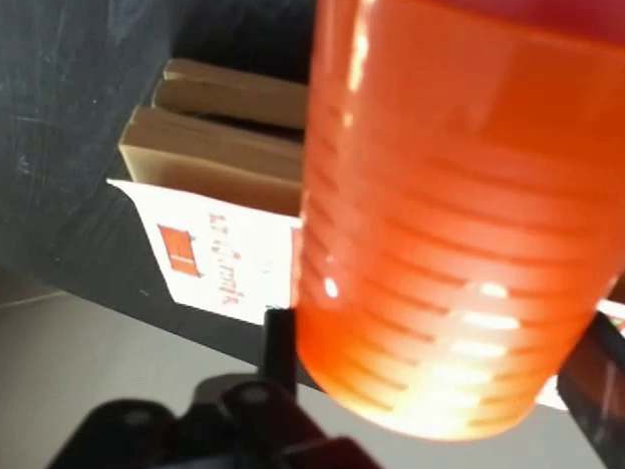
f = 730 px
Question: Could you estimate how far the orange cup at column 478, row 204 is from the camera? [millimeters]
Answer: 108 millimeters.

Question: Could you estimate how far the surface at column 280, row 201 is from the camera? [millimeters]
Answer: 212 millimeters.

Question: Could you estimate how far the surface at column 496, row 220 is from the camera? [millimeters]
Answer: 109 millimeters.

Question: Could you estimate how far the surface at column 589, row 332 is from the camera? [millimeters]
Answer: 151 millimeters.

